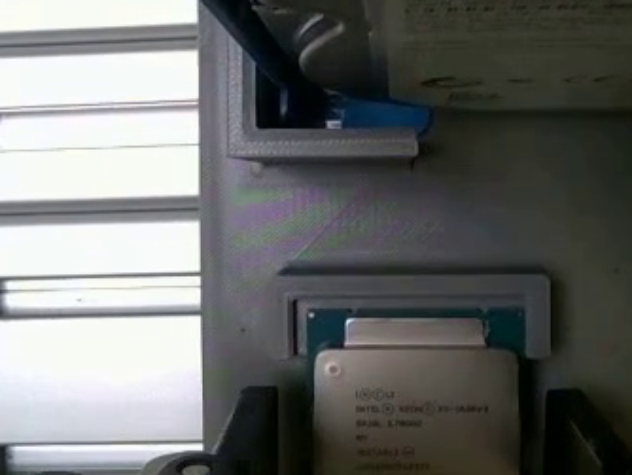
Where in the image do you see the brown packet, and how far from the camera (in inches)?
There isn't a brown packet in this view.

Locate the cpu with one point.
415,439

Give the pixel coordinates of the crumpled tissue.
This photo doesn't show any crumpled tissue.

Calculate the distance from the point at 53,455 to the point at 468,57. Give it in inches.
5.6 in

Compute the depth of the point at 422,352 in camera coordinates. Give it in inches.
6.0 in

